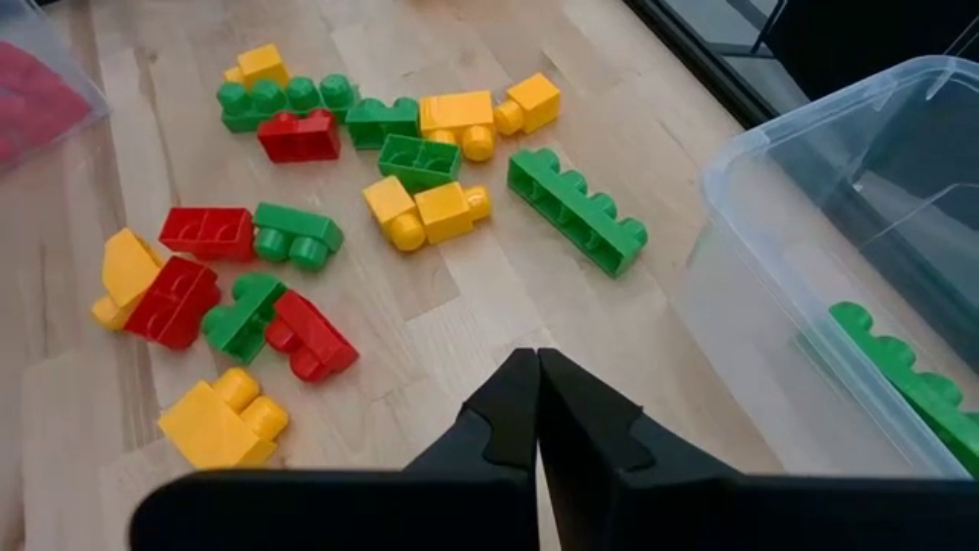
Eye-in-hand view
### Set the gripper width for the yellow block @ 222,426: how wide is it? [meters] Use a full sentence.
To grasp the yellow block @ 222,426, the gripper must open about 0.068 meters.

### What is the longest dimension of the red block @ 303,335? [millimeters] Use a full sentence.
In the real world, the longest dimension of the red block @ 303,335 is about 64 millimeters.

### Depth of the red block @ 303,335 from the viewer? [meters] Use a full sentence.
The red block @ 303,335 appears at a camera distance of 0.344 meters.

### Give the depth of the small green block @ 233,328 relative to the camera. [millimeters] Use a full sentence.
The small green block @ 233,328 has a depth from the camera of 347 millimeters.

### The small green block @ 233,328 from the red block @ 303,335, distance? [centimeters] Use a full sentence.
Measured point to point, the small green block @ 233,328 and the red block @ 303,335 are 5.2 centimeters apart.

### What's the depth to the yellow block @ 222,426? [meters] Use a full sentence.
Looking through the camera, the yellow block @ 222,426 is about 0.320 meters away.

